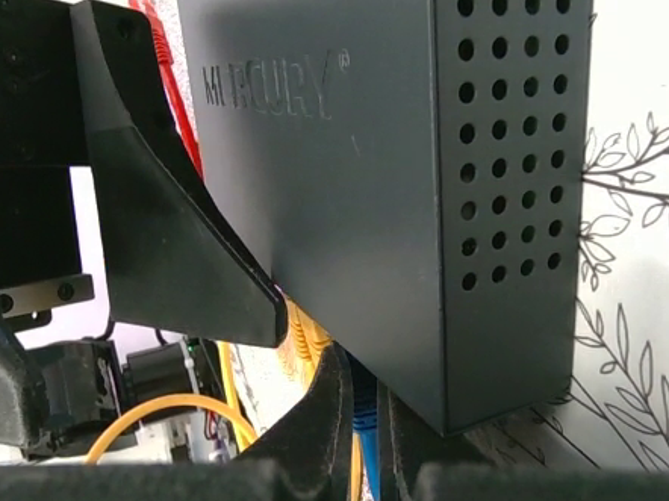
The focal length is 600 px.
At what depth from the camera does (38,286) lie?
190 mm

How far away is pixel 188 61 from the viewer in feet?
0.648

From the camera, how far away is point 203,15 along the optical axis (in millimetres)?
171

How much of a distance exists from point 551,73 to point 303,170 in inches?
2.16

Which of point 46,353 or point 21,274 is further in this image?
point 46,353

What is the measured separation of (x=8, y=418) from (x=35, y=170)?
10.8 centimetres

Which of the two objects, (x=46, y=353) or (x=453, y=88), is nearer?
(x=453, y=88)

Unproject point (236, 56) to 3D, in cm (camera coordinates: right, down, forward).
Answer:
(-2.3, -4.6, 14.6)

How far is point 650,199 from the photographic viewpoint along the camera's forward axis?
7.4 centimetres

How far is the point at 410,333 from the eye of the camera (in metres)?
0.090

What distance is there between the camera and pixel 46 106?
7.38 inches

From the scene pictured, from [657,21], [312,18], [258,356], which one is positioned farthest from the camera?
[258,356]

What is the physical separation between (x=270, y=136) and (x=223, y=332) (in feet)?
0.193

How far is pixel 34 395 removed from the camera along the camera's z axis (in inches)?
3.99

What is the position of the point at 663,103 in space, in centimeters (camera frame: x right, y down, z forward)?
(4.0, -1.8, 7.0)

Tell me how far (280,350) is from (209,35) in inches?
5.72

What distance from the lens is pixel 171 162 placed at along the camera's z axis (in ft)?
0.577

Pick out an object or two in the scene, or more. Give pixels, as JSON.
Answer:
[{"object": "blue plug", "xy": [370, 427]}]
